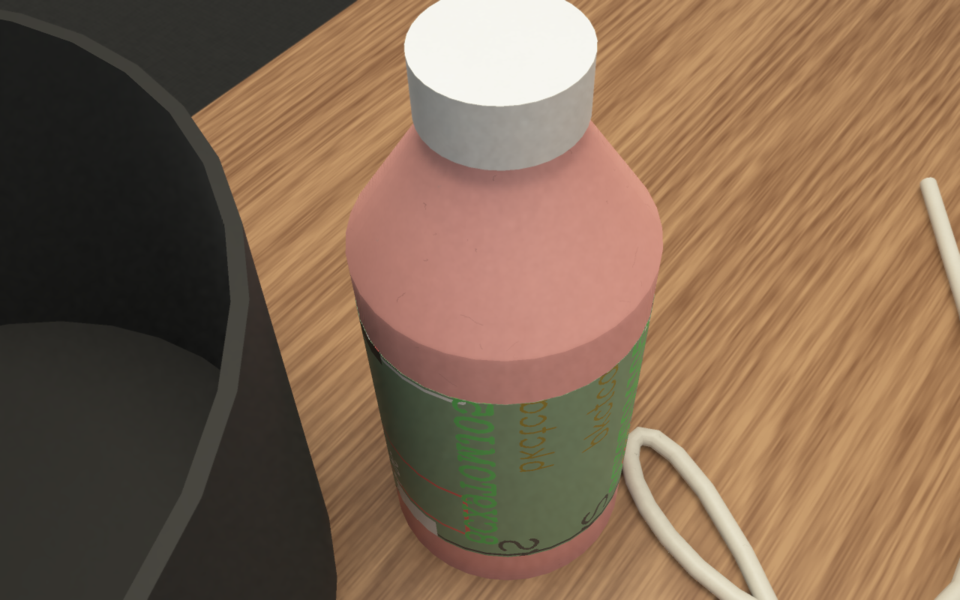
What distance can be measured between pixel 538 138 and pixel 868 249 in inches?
7.81

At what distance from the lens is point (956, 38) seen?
0.369 metres

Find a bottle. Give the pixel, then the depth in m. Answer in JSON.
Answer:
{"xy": [505, 289], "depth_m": 0.157}

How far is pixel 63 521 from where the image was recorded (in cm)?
24.9

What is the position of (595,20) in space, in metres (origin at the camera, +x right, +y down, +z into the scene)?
(0.047, -0.114, 0.383)

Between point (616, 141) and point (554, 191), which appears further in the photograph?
point (616, 141)

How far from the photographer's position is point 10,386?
0.906ft

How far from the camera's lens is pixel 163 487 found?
0.254 m

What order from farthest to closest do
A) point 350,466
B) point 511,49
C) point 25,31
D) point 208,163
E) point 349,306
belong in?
point 349,306, point 350,466, point 25,31, point 208,163, point 511,49

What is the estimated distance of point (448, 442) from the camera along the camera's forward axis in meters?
0.189

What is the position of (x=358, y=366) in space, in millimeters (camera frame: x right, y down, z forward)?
(-36, 20, 282)

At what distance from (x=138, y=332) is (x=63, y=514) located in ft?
0.197

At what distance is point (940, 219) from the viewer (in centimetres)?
30.4

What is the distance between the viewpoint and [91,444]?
263 millimetres

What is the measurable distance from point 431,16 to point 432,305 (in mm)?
48

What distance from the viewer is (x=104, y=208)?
241mm

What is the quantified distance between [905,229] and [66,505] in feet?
0.880

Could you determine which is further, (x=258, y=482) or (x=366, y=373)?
(x=366, y=373)
